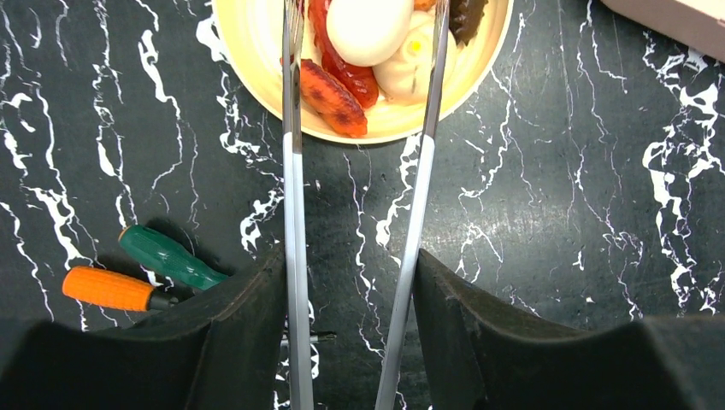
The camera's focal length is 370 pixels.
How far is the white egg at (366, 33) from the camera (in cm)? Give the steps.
Real span ≈ 4.5 cm
Endpoints: (328, 33), (406, 33)
Span in the image = 406 − 328 = 78 px
Depth = focal length × real span ÷ span in the image = 370 × 4.5 ÷ 78 = 21.3 cm
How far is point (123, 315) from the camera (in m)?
0.309
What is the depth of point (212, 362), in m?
0.068
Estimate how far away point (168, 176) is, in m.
0.289
